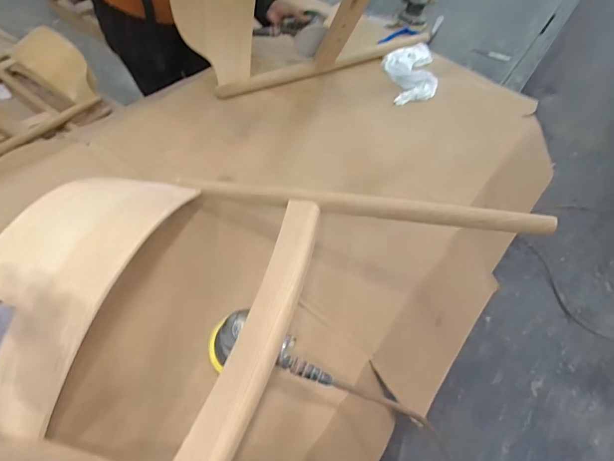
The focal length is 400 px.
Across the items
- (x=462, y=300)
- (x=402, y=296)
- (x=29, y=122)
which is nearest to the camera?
(x=402, y=296)

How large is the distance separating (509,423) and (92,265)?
4.462 ft

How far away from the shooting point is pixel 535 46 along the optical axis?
4.538 ft

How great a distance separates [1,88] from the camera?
5.625ft

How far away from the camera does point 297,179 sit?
34.51 inches

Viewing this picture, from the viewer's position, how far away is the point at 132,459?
589 millimetres

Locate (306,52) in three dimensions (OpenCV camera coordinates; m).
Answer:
(0.000, -0.469, 1.048)

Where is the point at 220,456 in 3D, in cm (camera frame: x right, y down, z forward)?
(-10.2, 26.9, 48.2)

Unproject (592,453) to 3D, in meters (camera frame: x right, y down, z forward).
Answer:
(0.956, 0.747, 1.267)

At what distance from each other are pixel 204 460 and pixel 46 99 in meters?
1.709

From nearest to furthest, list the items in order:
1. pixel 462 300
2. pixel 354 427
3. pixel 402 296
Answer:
pixel 354 427 < pixel 402 296 < pixel 462 300

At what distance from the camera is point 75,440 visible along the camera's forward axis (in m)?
0.580

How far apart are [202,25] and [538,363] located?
1.551 metres

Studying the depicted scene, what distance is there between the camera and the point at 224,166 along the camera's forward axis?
2.914 feet

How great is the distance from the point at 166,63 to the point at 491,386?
4.929 feet

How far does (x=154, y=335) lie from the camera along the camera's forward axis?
0.664 meters

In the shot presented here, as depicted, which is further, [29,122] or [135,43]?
[29,122]

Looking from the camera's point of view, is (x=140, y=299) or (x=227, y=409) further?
(x=140, y=299)

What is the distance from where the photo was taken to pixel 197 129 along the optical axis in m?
0.919

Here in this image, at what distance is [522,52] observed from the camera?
1332 mm

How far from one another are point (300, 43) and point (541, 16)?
116.2 cm

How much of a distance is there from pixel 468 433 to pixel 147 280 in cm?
114.5

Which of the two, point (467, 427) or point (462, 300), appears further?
point (467, 427)
